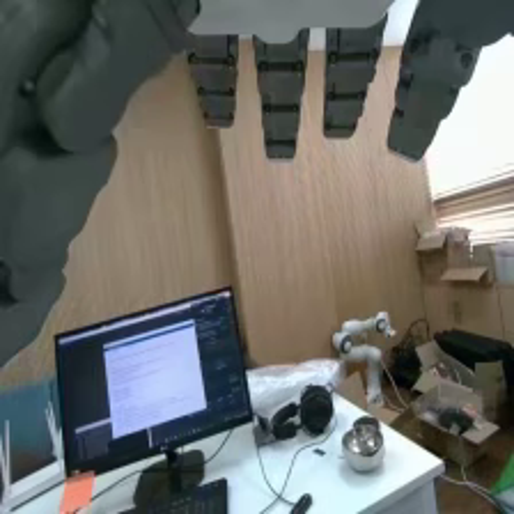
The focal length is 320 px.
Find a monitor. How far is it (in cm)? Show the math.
Pixel: (164, 379)
Opposite edges: (63, 408), (242, 358)
Span in pixels = √((242 − 63)² + (408 − 358)²) = 186 px
Physical span ≈ 52.4 cm
Distance = focal length × physical span ÷ span in pixels = 320 × 52.4 ÷ 186 = 90.2 cm
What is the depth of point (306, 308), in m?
2.682
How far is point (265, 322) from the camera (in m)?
2.557
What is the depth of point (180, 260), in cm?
259.1
